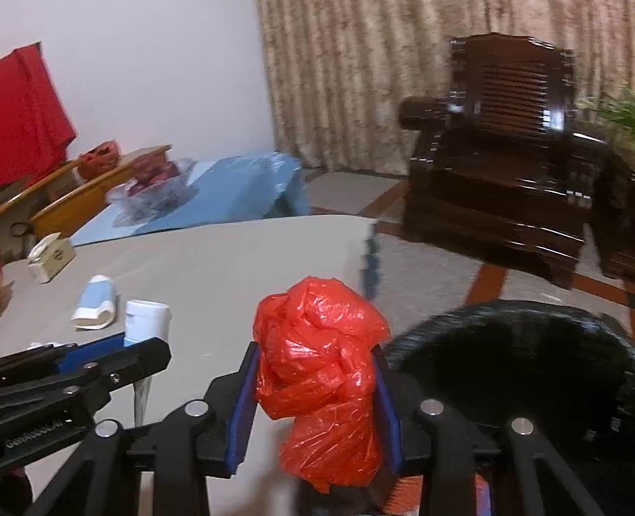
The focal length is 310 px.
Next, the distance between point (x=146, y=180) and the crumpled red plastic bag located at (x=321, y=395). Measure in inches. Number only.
30.4
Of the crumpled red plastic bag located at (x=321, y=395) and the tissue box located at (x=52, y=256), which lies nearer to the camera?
crumpled red plastic bag
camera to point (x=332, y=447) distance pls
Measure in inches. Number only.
3.6
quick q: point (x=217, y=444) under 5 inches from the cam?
yes
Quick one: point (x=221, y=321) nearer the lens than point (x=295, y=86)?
yes
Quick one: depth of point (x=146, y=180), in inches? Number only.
27.0
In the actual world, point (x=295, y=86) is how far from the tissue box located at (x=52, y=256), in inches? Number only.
87.1
